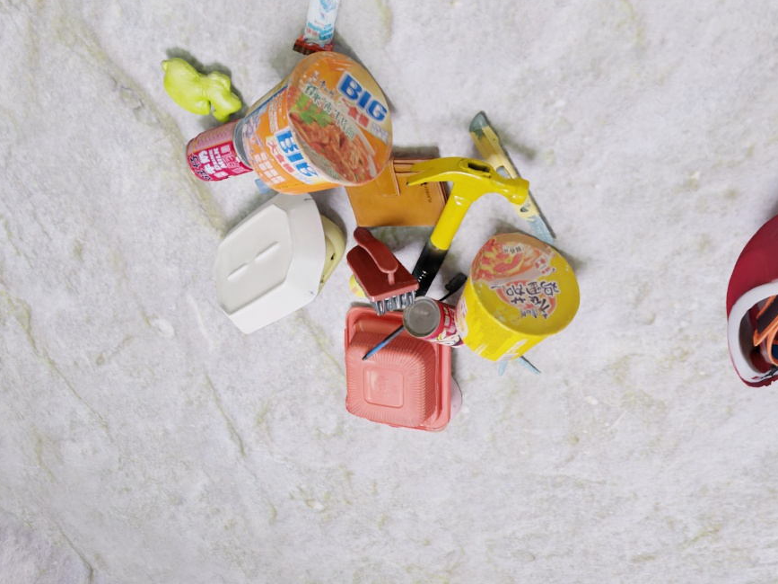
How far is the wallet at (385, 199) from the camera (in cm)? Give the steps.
Edge pixels: (346, 191), (447, 191)
Actual size across the line of sight ~ 12.4 cm
Apparent size = 447 - 346 = 101 px
Focal length ~ 820 px
Depth = focal length * actual size / apparent size = 820 * 12.4 / 101 = 100.7 cm
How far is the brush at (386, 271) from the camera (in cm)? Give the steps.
Edge pixels: (353, 232), (414, 300)
Actual size across the line of sight ~ 11.6 cm
Apparent size = sqrt((414 - 353)**2 + (300 - 232)**2) = 91 px
Depth = focal length * actual size / apparent size = 820 * 11.6 / 91 = 104.5 cm
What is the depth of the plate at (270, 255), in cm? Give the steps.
Edge pixels: (270, 199), (270, 324)
Actual size across the line of sight ~ 16.7 cm
Apparent size = 324 - 199 = 125 px
Depth = focal length * actual size / apparent size = 820 * 16.7 / 125 = 109.6 cm
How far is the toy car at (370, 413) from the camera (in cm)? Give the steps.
Edge pixels: (345, 400), (397, 412)
Actual size across the line of sight ~ 8.2 cm
Apparent size = sqrt((397 - 345)**2 + (412 - 400)**2) = 53 px
Depth = focal length * actual size / apparent size = 820 * 8.2 / 53 = 126.9 cm
